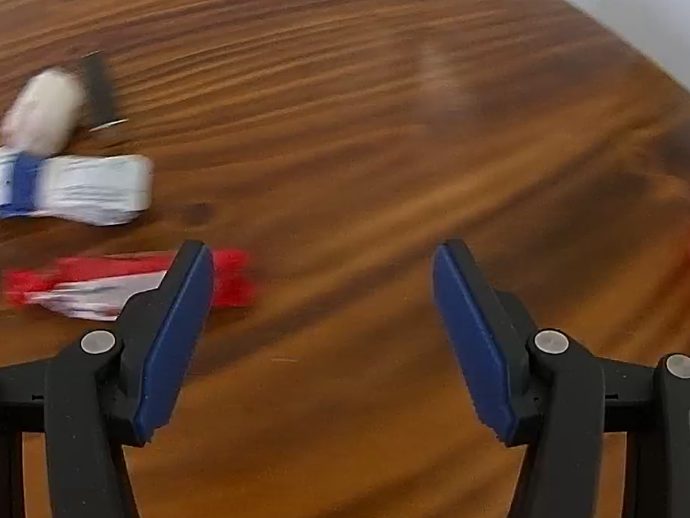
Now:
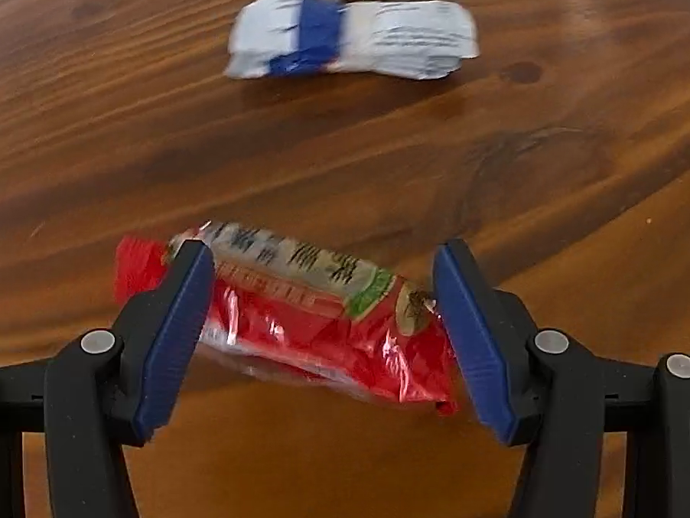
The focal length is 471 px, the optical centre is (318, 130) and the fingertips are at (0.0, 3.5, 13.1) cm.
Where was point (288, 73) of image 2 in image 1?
[10, 216]
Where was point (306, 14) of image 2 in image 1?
[17, 170]
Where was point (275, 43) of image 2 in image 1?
out of view
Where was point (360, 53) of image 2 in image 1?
[50, 206]
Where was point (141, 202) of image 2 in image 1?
out of view
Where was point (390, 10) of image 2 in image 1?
[74, 167]
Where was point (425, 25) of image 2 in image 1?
[98, 183]
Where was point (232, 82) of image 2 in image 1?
out of view
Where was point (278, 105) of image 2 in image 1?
[8, 240]
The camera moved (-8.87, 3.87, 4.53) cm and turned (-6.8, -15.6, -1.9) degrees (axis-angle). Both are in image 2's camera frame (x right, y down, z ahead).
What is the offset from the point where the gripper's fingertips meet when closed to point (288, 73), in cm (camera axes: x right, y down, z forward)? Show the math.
Same point in image 1: (10, 216)
Lens distortion: too large to triangulate
Depth by eye ≈ 20.4 cm
Right of the camera = (x − centre x) × depth ÷ focal length = (288 − 318) × 20.4 ÷ 471 = -1.3 cm
Down from the camera = (y − centre y) × depth ÷ focal length = (73 − 130) × 20.4 ÷ 471 = -2.5 cm
Offset = (right, down, depth) − fingertips = (-1.3, -2.5, 20.4) − (0.0, 3.5, 13.1) = (-1.3, -6.0, 7.3) cm
Is that point where the fingertips would close? no
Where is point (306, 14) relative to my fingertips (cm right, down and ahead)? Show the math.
Same point in image 1: (17, 170)
Lens distortion: too large to triangulate
Depth by eye ≈ 19.2 cm
Right of the camera = (x − centre x) × depth ÷ focal length = (306 − 318) × 19.2 ÷ 471 = -0.5 cm
Down from the camera = (y − centre y) × depth ÷ focal length = (14 − 130) × 19.2 ÷ 471 = -4.7 cm
Offset = (right, down, depth) − fingertips = (-0.5, -4.7, 19.2) − (0.0, 3.5, 13.1) = (-0.5, -8.2, 6.1) cm
Is that point where the fingertips would close? no
